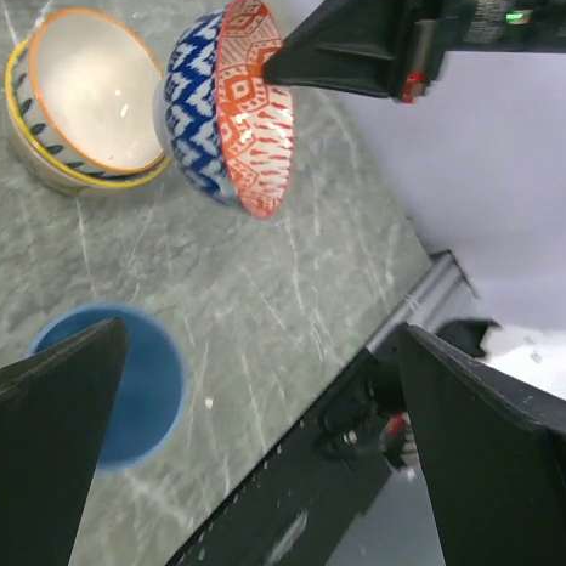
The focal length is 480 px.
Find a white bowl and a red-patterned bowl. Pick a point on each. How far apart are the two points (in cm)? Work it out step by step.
White bowl: at (88, 77), depth ~ 34.5 cm
Red-patterned bowl: at (236, 141), depth ~ 30.0 cm
Offset in the image plane ~ 12.8 cm
Depth offset = 34.5 - 30.0 = 4.5 cm
Straight-line distance = sqrt(offset in the image plane**2 + depth offset**2) = sqrt(12.8**2 + 4.5**2) = 13.6 cm
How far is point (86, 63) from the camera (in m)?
0.341
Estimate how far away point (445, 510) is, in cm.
10.7
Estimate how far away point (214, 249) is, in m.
0.467
